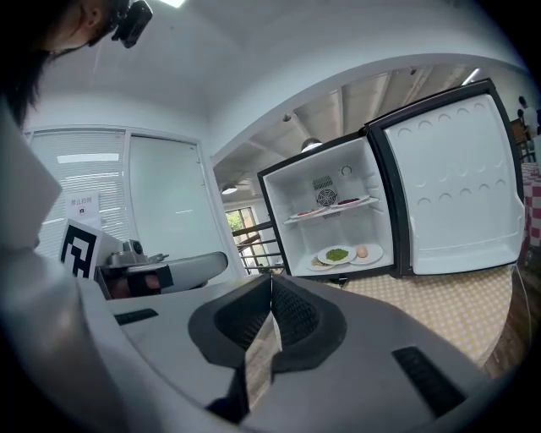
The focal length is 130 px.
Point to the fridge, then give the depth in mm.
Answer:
(338,221), 567 mm

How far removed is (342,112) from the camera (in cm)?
279.7

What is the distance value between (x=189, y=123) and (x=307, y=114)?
9.802ft

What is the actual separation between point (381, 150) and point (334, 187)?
0.302 metres

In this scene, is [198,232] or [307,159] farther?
[198,232]

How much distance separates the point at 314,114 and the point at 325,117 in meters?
0.456

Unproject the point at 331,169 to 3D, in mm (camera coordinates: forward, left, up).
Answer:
(539, -274, 198)

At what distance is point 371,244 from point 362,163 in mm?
330

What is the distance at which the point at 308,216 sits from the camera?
0.462 meters

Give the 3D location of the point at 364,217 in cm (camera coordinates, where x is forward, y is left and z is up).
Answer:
(50.5, -41.9, -2.3)

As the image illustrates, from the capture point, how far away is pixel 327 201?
0.563 metres

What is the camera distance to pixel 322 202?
0.576 meters

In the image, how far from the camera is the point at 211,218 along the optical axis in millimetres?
1535

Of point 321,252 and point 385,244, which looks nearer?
point 385,244

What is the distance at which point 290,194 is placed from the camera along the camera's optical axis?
0.639m

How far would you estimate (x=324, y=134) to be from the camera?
393.1 centimetres

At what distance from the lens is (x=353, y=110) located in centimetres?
270.3

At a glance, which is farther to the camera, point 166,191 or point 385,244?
point 166,191
